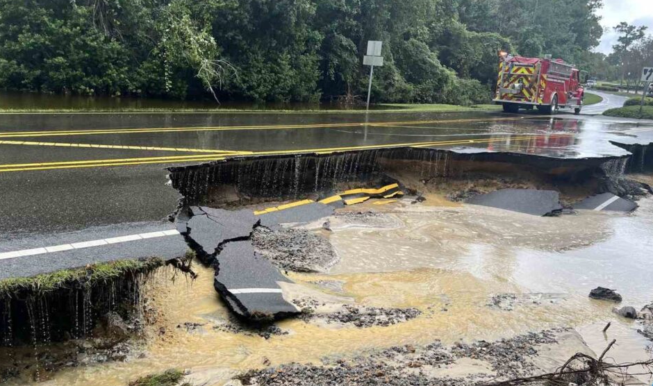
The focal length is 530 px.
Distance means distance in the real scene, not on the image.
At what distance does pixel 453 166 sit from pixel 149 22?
11.4 meters

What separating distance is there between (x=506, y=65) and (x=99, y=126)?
64.1 ft

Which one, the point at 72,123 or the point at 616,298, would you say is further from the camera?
the point at 72,123

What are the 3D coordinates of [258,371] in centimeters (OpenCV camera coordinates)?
(-55, 145, 431)

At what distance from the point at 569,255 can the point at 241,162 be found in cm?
558

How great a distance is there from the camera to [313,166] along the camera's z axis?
997 cm

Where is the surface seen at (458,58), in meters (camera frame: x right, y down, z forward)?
(8.38, -8.54, 33.46)

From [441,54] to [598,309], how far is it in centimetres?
2929

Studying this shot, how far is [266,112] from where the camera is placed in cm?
1684

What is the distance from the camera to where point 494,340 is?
529 centimetres

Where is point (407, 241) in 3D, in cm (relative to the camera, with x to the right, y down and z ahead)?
(126, 76, 816)

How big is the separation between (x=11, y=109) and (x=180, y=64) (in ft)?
21.0

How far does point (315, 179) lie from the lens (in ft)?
32.9

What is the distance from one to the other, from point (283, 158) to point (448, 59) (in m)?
26.7

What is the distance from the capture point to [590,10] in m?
63.2

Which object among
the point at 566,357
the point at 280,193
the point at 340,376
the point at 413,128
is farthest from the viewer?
the point at 413,128

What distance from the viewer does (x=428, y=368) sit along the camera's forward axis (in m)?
4.53

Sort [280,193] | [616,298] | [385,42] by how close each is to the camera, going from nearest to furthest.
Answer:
[616,298]
[280,193]
[385,42]

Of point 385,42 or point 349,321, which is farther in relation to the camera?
point 385,42

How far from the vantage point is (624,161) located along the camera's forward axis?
44.2 ft

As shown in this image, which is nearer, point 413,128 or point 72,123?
point 72,123

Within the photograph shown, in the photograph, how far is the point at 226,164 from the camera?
8772 millimetres

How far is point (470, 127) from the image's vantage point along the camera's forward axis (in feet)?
56.4
